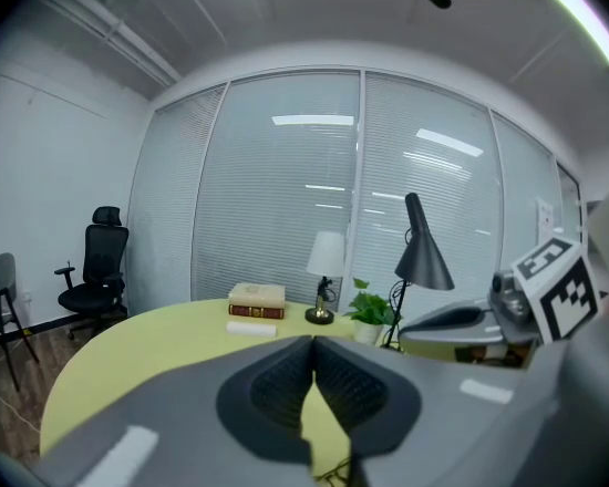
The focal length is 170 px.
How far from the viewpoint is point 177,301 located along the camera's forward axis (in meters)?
1.150

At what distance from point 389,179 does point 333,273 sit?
670mm

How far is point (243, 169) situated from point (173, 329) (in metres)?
0.991

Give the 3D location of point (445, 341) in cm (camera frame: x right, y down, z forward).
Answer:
(12.1, 8.3, 10.3)

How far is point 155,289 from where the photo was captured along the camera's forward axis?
47.76 inches

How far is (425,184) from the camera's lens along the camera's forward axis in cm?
84.2

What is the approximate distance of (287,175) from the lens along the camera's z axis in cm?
99.0

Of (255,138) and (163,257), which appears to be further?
(163,257)

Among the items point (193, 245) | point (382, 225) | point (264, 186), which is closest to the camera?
point (382, 225)

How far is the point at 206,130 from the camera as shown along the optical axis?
3.662 ft

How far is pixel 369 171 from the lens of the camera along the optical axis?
903 mm

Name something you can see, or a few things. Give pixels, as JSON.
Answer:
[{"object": "black office chair", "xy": [95, 263]}, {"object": "plain white wall", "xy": [50, 180]}]

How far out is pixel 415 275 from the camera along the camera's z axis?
1.001ft

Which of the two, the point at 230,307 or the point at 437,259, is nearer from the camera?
the point at 437,259

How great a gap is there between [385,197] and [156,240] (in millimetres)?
1812

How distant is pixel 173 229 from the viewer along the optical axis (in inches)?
45.59

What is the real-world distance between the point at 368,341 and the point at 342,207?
27.45 inches

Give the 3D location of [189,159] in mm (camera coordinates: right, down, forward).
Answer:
(-930, -689, 1138)
